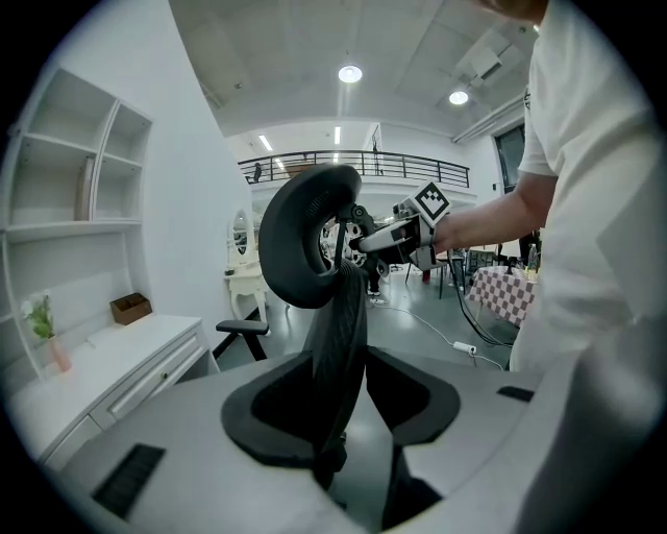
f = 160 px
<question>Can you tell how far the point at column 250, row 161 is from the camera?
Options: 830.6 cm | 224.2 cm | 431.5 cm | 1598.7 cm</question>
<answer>431.5 cm</answer>
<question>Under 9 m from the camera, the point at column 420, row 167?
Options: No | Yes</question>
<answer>Yes</answer>
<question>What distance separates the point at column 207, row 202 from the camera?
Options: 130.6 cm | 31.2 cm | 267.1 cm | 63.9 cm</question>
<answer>130.6 cm</answer>
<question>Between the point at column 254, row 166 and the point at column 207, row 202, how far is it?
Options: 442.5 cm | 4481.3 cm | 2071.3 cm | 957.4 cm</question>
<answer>442.5 cm</answer>
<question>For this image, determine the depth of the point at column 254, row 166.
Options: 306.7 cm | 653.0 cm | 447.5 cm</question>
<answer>447.5 cm</answer>
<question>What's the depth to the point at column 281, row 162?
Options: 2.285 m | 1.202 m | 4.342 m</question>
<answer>4.342 m</answer>
